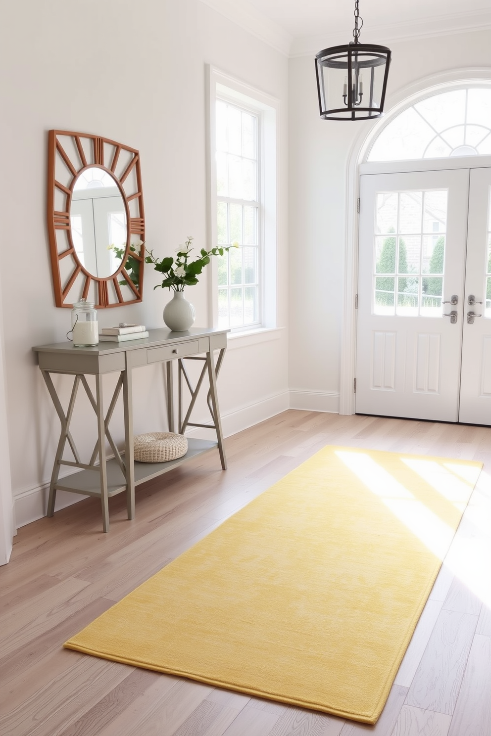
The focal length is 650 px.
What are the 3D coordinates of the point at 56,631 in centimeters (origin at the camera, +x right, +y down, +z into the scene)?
(-65, 91, 225)

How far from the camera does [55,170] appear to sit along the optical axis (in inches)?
125

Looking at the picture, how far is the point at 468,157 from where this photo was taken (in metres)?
4.99

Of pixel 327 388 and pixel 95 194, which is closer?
pixel 95 194

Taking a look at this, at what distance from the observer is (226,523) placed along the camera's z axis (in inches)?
127

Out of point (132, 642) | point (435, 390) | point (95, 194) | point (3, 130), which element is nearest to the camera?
point (132, 642)

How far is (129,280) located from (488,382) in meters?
3.00

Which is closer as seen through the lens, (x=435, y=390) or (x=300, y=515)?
(x=300, y=515)

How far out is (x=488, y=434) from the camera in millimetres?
5023

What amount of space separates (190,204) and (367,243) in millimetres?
1767

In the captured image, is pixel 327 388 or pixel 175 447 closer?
pixel 175 447

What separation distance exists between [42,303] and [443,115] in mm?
3625

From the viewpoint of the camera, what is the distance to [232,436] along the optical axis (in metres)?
4.99

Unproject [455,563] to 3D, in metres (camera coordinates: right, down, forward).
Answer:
(0.90, 0.84, 2.79)

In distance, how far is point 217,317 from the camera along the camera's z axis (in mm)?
4711

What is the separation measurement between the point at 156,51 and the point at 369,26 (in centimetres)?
214

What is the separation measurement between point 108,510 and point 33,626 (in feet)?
2.97

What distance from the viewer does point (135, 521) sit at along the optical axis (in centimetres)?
326

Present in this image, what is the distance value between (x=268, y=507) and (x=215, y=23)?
3.30m

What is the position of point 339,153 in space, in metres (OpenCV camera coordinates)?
(0.78, -1.80, 5.45)

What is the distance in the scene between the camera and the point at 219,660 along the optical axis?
6.75ft

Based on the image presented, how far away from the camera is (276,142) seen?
17.9ft

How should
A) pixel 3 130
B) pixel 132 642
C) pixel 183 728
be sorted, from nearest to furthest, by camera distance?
1. pixel 183 728
2. pixel 132 642
3. pixel 3 130
